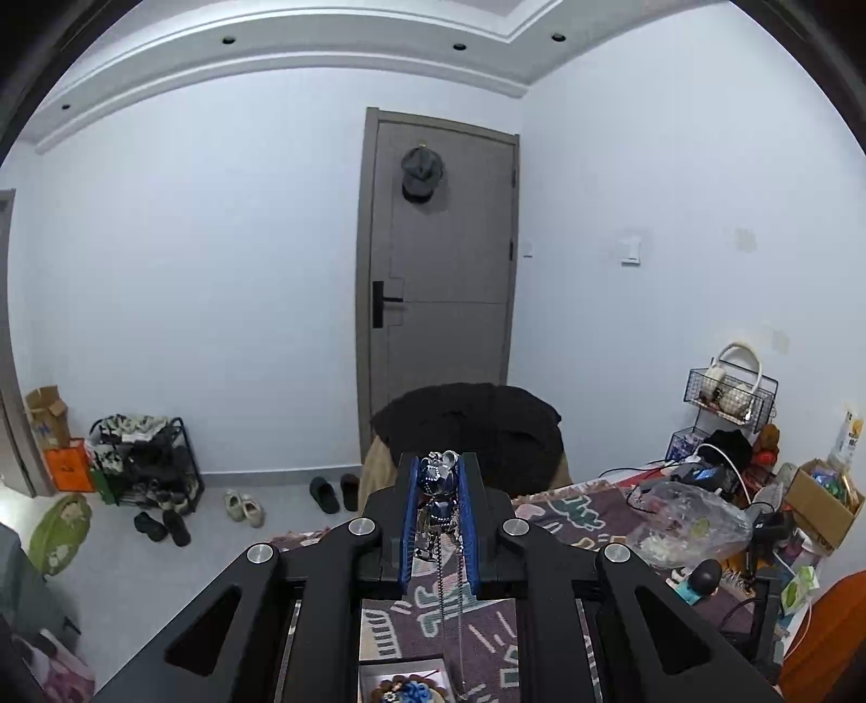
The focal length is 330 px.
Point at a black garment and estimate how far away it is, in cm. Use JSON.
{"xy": [500, 423], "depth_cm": 80.9}
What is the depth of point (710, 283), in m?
0.72
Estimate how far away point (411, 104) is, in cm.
132.0
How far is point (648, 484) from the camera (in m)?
0.65
